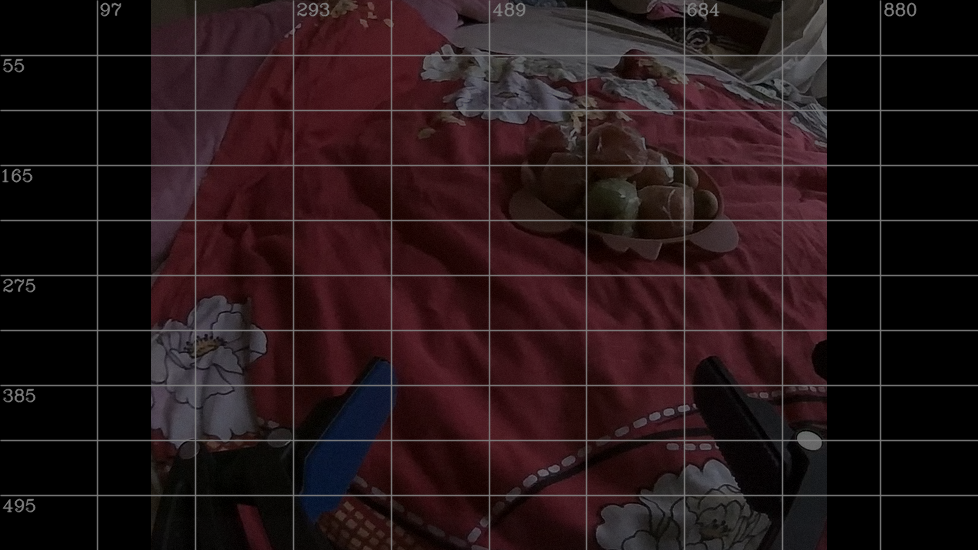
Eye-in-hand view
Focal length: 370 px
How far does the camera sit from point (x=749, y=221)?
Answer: Somewhere near 23.0 centimeters.
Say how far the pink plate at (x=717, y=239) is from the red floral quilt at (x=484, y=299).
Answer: The distance is about 15.6 centimeters.
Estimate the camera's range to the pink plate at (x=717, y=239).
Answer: Looks like 20.7 centimeters.
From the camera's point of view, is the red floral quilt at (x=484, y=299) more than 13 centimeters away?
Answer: yep
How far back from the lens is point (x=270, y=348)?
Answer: The camera is 16.3 centimeters from point (x=270, y=348).
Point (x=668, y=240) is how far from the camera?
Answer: Maybe 20.9 centimeters.
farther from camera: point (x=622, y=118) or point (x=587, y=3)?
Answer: I'd go with point (x=587, y=3).
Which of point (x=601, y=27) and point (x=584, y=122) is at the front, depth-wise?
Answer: It looks like point (x=584, y=122) is nearer.
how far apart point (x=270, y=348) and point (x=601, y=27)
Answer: roughly 125.1 centimeters
